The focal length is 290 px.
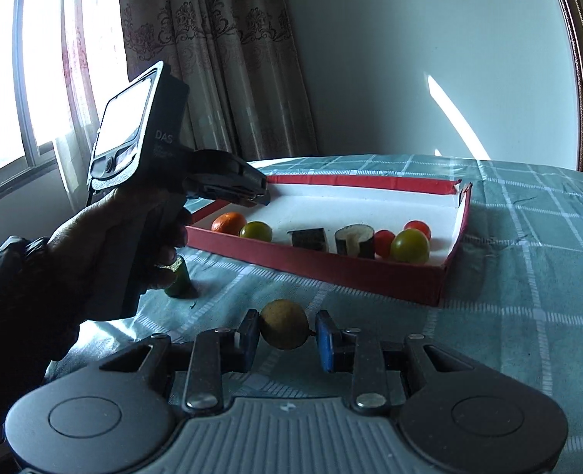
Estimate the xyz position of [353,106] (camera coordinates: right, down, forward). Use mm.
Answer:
(281, -591, 1194)

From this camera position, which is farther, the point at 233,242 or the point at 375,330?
the point at 233,242

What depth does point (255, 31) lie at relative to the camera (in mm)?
1084

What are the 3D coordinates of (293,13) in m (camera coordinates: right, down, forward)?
(0.013, -1.128, 1.132)

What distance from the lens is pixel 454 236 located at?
0.260m

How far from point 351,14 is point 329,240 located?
118.9cm

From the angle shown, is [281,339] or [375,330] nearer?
[281,339]

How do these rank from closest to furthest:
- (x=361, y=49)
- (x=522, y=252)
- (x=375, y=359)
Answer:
(x=375, y=359)
(x=522, y=252)
(x=361, y=49)

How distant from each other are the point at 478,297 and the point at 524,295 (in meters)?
0.043

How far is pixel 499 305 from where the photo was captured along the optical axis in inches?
6.69

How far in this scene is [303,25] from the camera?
3.727ft

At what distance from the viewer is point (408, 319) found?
0.609ft

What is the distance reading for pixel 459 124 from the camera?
886 millimetres

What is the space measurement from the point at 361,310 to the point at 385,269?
0.036 m

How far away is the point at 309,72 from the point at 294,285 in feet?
4.335

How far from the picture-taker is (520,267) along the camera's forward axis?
0.649 feet

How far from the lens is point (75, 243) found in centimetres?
16.4
